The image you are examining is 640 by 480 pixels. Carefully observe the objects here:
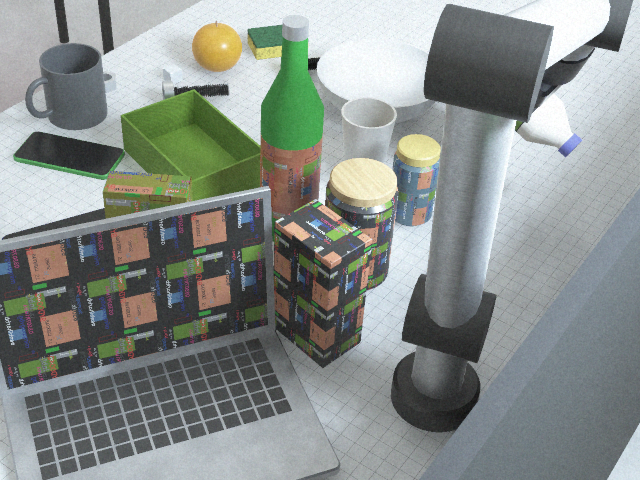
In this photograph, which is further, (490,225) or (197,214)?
(197,214)

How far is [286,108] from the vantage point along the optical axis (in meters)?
1.136

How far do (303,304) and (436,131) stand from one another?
0.499m

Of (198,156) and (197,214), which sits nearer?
(197,214)

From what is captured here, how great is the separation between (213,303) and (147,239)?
0.394 feet

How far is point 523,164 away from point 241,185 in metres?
0.417

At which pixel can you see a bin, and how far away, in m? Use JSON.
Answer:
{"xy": [192, 145], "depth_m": 1.410}

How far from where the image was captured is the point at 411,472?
1008mm

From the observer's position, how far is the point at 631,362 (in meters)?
1.260

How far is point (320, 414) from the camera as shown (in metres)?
1.059

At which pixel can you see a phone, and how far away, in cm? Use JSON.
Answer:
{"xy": [69, 155], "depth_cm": 137.0}

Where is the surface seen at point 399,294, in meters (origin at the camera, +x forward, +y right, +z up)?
(1.205, 0.098, -0.067)

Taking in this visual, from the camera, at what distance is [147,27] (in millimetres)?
3006

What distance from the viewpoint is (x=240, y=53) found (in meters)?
1.549

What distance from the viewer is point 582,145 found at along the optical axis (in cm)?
146.5

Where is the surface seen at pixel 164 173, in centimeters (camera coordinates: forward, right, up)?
(131.3, -20.9, 8.9)

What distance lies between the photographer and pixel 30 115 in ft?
4.763

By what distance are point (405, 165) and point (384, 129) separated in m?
0.091

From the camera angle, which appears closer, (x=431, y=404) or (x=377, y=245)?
(x=431, y=404)
